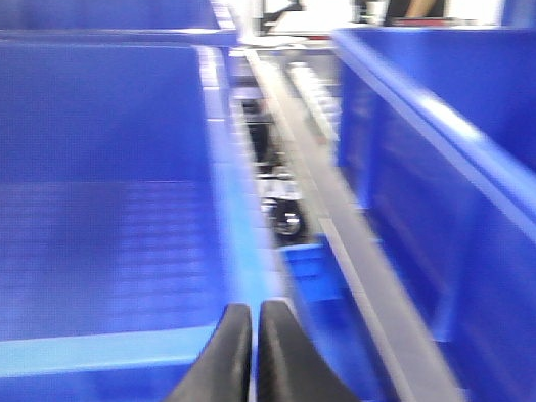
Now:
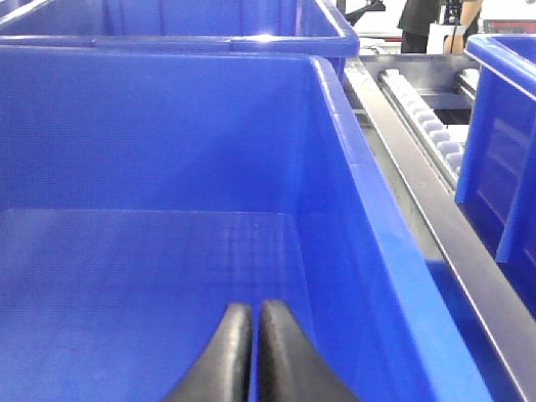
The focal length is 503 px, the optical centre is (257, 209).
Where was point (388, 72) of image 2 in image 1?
[294, 64]
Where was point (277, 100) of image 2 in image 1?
[175, 83]
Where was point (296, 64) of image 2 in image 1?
[183, 52]
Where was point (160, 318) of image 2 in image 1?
[78, 265]
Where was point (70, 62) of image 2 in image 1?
out of view
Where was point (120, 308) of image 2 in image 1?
[43, 259]
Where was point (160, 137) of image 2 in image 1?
[74, 117]
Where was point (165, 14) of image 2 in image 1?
[85, 12]
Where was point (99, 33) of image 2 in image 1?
[21, 30]
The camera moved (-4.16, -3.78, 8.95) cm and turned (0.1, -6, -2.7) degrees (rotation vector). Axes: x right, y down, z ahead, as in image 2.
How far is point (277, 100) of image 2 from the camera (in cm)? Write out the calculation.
Same point in image 1: (175, 83)
Lens distortion: small
Without the rotation = (175, 83) rotated by (-0.1, 6, 2.7) degrees = (234, 83)
Disparity in x = 234 − 277 = -43 px
Pixels from centre = 234 − 257 = -23 px
Depth = (focal length × move right − pixels from centre × move ahead) / disparity = (503 × (-4.16) − (-23) × 8.95) / (-43) = (-2092.48 − (-205.85)) / (-43) = -1886.63 / (-43) = 43.9 cm
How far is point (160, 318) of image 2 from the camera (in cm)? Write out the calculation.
Same point in image 1: (78, 265)
Lens distortion: small
Without the rotation = (78, 265) rotated by (-0.1, 6, 2.7) degrees = (133, 257)
Disparity in y = 257 − 318 = -61 px
Pixels from centre = 257 − 209 = 48 px
Depth = (focal length × move down − pixels from centre × move ahead) / disparity = (503 × (-3.78) − 48 × 8.95) / (-61) = (-1901.34 − 429.6) / (-61) = -2330.94 / (-61) = 38.2 cm
